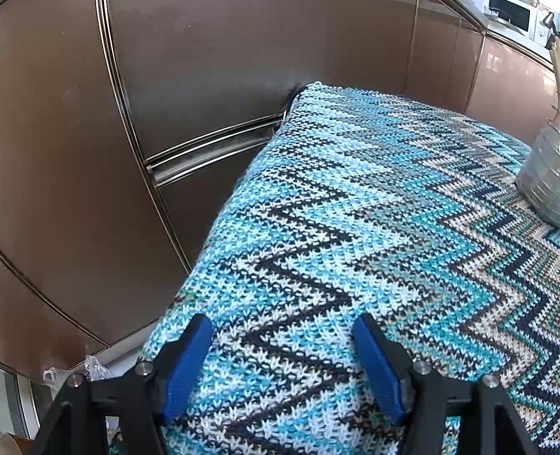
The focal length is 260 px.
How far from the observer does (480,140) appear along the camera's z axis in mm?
266

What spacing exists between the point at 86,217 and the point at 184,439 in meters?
0.31

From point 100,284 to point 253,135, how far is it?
34.0 centimetres

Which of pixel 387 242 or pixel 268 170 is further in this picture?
pixel 268 170

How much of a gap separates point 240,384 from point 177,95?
0.30m

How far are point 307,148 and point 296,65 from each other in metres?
0.20

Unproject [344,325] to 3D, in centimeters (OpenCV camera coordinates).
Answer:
(3.1, 4.6, 11.2)

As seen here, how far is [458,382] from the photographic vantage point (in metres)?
0.06

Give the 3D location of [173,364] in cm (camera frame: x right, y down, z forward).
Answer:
(-3.9, 4.8, 7.6)

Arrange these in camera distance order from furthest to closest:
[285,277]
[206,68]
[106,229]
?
1. [106,229]
2. [206,68]
3. [285,277]

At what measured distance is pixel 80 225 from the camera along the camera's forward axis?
0.27 metres

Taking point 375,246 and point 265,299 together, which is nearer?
point 265,299

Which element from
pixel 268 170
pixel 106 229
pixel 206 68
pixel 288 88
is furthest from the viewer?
pixel 288 88

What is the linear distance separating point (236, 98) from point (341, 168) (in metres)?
0.20

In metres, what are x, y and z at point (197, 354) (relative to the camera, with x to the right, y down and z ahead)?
(-0.035, 0.052, 0.093)

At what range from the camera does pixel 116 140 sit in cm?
24.1

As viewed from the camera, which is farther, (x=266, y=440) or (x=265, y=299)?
(x=265, y=299)

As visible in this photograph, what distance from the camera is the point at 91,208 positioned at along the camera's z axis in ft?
0.87

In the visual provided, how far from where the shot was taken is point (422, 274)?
0.429 feet

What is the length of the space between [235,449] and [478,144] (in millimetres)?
397

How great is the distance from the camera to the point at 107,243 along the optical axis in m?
0.31

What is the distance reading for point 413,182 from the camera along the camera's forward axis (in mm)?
189

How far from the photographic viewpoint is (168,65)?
22.7 cm
